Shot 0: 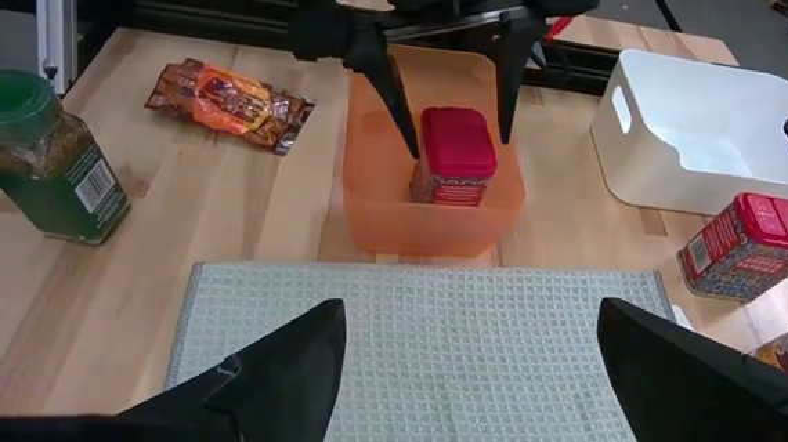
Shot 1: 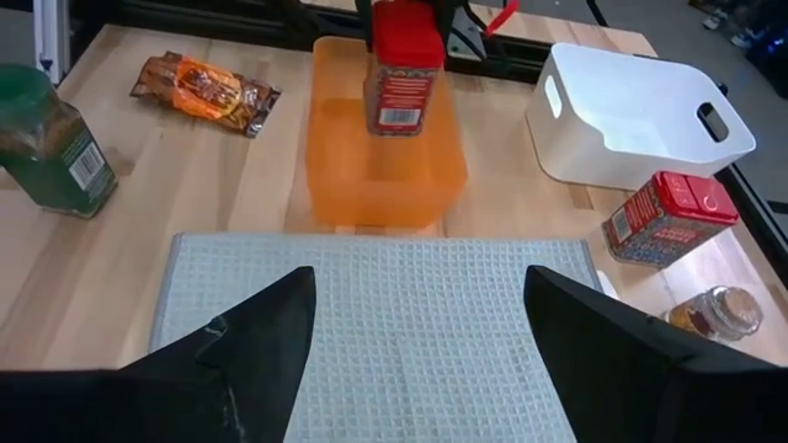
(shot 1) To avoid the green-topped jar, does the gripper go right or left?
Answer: right
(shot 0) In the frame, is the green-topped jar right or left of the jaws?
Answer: left
